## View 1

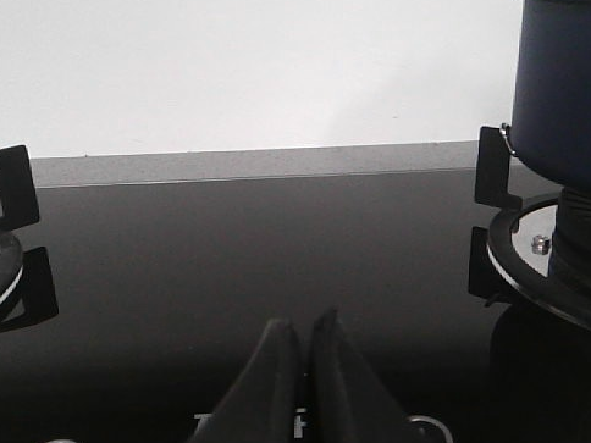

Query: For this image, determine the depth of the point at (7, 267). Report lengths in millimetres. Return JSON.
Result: {"result_mm": 342}
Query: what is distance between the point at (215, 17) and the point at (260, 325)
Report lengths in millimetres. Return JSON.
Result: {"result_mm": 313}
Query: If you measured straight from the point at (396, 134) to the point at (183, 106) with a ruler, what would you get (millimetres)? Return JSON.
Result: {"result_mm": 198}
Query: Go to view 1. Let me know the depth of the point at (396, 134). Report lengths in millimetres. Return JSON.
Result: {"result_mm": 560}
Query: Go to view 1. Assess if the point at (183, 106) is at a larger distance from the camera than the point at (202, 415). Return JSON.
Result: {"result": true}
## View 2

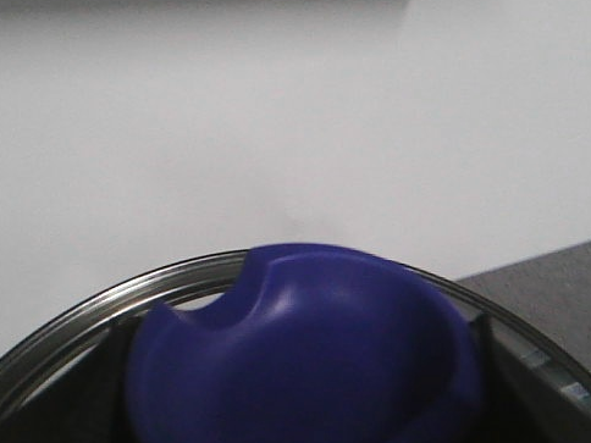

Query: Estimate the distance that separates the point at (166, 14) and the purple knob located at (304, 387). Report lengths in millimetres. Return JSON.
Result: {"result_mm": 293}
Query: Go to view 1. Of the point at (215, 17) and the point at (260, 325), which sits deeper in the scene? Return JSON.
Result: {"result": "point at (215, 17)"}
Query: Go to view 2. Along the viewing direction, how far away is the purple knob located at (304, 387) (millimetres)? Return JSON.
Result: {"result_mm": 108}
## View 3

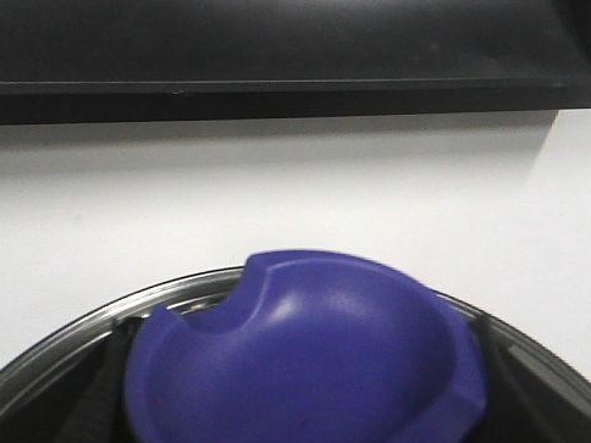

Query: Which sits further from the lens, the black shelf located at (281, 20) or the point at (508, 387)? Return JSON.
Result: {"result": "black shelf located at (281, 20)"}
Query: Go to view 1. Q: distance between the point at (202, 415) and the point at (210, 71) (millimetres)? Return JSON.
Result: {"result_mm": 364}
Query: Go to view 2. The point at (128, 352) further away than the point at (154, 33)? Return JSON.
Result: {"result": false}
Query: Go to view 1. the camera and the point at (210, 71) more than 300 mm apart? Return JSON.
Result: {"result": true}
